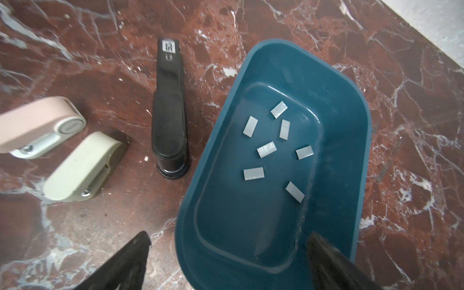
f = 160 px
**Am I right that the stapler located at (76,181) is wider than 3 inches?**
No.

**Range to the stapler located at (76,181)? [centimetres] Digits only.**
13.8

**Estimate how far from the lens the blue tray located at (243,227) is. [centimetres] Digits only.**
19.6

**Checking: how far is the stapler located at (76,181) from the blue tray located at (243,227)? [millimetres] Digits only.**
171

